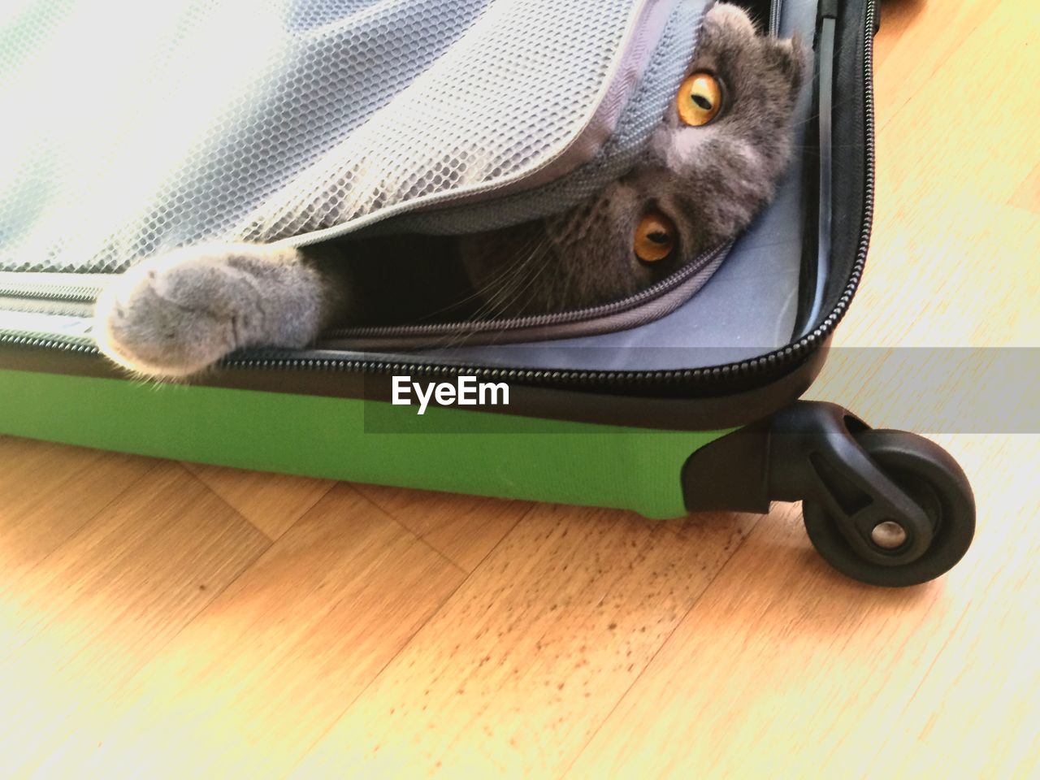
Let me know the depth of the black caster wheel at pixel (x=891, y=537). Measure in inches. Leave out the unit.
17.2
From the camera's point of view, is the spot at (x=344, y=201) or the spot at (x=271, y=502) farther away?
spot at (x=271, y=502)
How far away does the spot at (x=716, y=135) sit from the point where this was shot in inches? Leave out the unit.
17.4
Estimate the distance from the camera to the spot at (x=543, y=19). Measure in inches. Leave out the unit.
16.6
How far apart, point to point, are the spot at (x=543, y=19) and the black caster wheel at pixel (x=891, y=537) in inches? Leave out the unit.
8.5
Please give distance of the spot at (x=344, y=201) from the spot at (x=271, y=502). Measure in inches. Leave out the unit.
5.9
